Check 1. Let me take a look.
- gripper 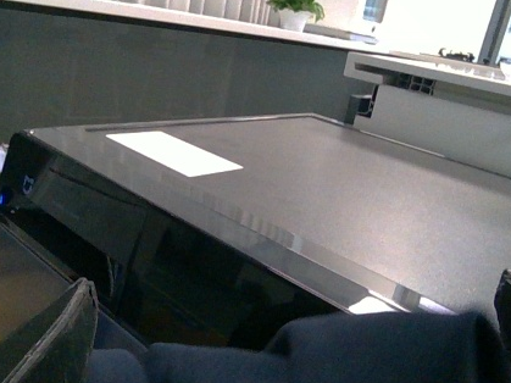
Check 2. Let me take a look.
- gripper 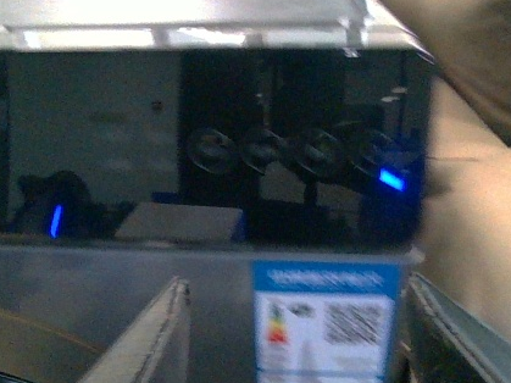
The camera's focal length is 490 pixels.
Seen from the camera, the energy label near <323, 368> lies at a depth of 10.1 inches.
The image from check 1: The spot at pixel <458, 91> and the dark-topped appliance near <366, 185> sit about 12.8 inches from each other.
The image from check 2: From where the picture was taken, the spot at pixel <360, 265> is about 8.9 inches away.
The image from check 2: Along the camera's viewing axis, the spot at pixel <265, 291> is 9.4 inches out.
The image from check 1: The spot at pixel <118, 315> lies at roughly 14.6 inches from the camera.
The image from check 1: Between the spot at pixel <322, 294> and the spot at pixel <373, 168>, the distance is 14.2 inches.
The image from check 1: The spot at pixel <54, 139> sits 17.5 inches from the camera.
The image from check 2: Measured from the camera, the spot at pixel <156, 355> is 3.0 inches away.
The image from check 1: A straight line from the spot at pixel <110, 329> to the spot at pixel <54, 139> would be 7.3 inches long.
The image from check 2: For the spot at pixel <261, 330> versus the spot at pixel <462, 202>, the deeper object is the spot at pixel <462, 202>.
